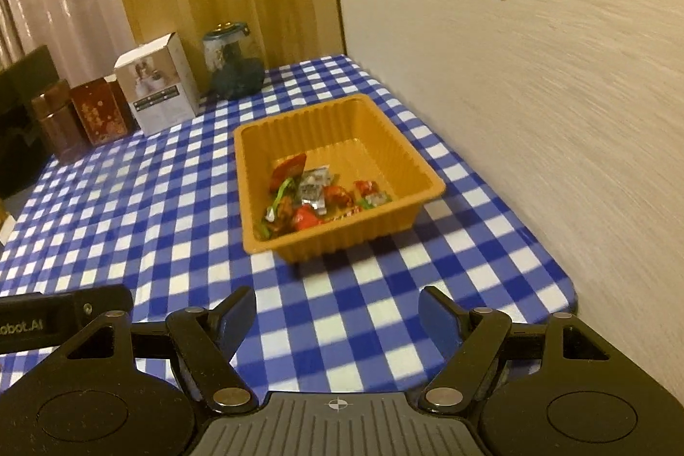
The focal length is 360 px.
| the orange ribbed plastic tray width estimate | 0.213 m |
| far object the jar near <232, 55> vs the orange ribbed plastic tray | The jar |
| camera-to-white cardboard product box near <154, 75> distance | 0.651 m |
